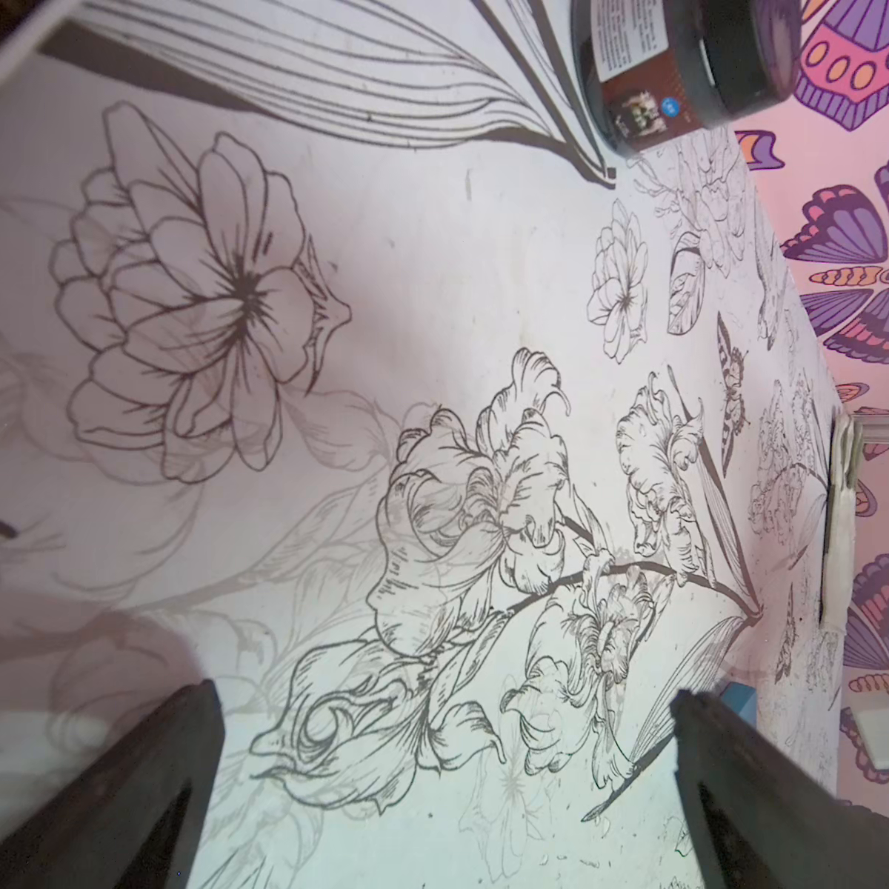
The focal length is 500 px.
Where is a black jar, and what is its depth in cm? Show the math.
Pixel: (687, 66)
Opposite edges: (578, 78), (796, 78)
Size in pixels = 796 - 578 = 218 px
True size ≈ 7.5 cm
Depth = focal length · true size / size in pixels = 500 · 7.5 / 218 = 17.2 cm
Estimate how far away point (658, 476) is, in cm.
24.6
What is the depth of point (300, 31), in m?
0.107
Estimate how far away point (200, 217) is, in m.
0.093
